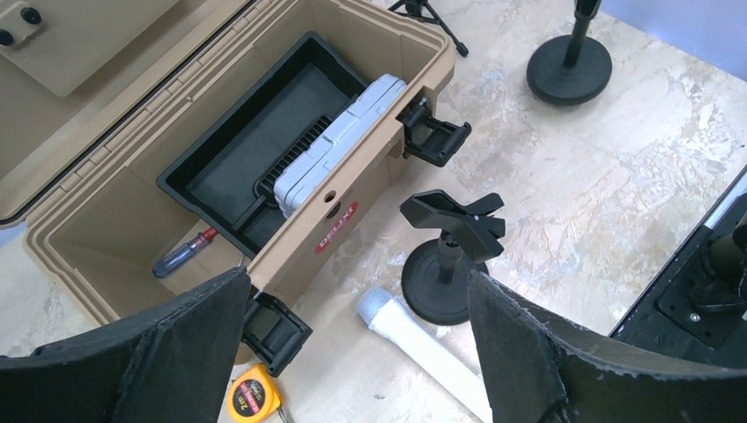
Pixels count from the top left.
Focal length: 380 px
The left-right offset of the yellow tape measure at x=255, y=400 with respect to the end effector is fourteen centimetres left.
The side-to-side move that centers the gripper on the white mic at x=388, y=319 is two centimetres right.
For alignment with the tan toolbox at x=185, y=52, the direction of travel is left.
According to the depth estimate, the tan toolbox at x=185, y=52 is forty-three centimetres from the camera.
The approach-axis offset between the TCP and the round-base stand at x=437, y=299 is fifteen centimetres.
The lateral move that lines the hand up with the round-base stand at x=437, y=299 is eight centimetres right.
